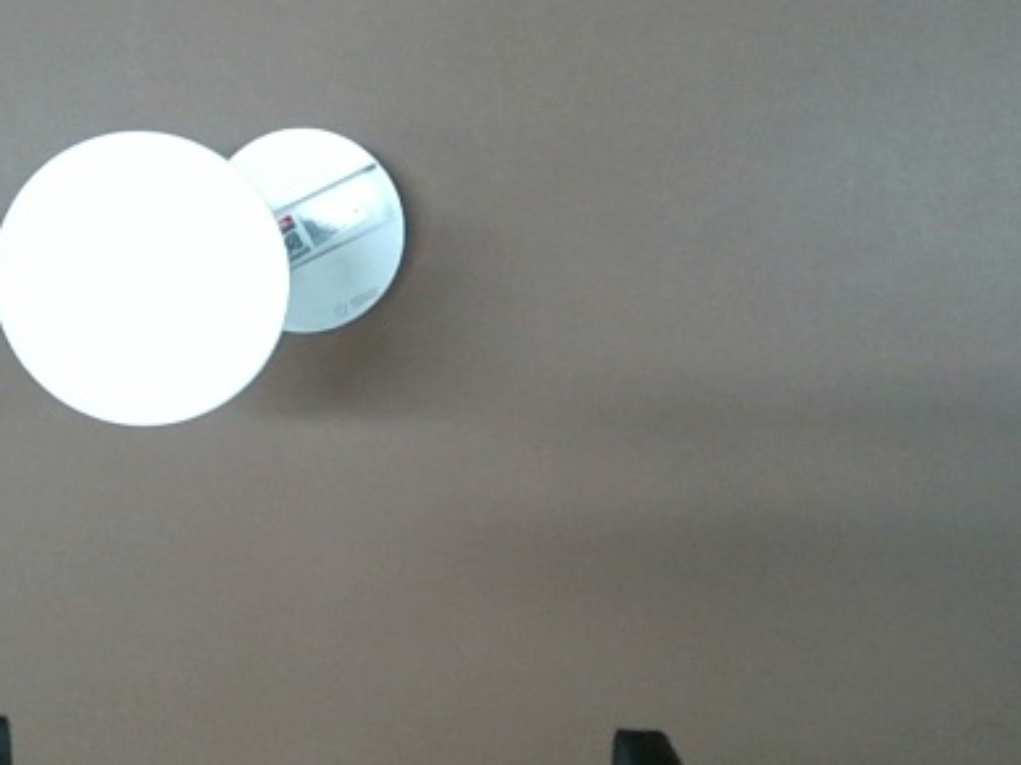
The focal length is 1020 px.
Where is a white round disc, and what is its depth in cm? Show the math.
Pixel: (143, 279)
Endpoints: (34, 175), (245, 385)
Apparent size = sqrt((245 - 34)**2 + (385 - 175)**2) = 298 px
Physical size ~ 11.7 cm
Depth = focal length * physical size / apparent size = 1020 * 11.7 / 298 = 40.0 cm
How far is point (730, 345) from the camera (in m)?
0.625
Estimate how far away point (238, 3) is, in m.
0.607
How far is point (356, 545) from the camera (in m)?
0.648
